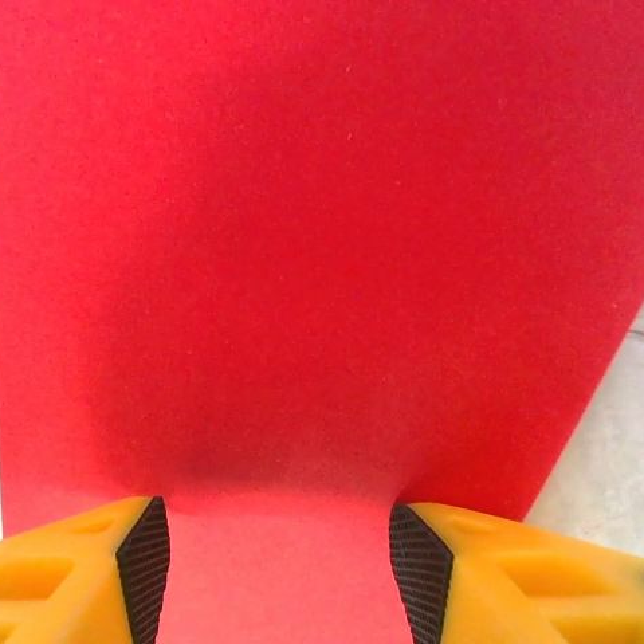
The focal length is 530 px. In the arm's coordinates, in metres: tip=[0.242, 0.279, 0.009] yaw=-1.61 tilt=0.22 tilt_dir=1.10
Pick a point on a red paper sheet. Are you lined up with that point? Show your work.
Red paper sheet: pixel (328, 255)
Going straight down, the gripper lands at: (286, 514)
Error right in the image ≈ 0.006 m
Error up in the image ≈ 0.048 m
Image right, in the arm's axes = (cos(yaw), sin(yaw)) = (cos(-1.61), sin(-1.61)) = (-0.039, -0.999)
Image up, in the arm's axes = (-sin(yaw), cos(yaw)) = (0.999, -0.039)
Move = error right × image right + error up × image up = 0.006 × (-0.039, -0.999) + 0.048 × (0.999, -0.039) = (0.048, -0.008) m
New position = tip + move = (0.242, 0.279) + (0.048, -0.008) = (0.290, 0.271) m
Length of the move = √(0.048² + (-0.008)²) = 0.049 m
Lined up (within 0.02 m)? 0.049 ≥ 0.02, so no
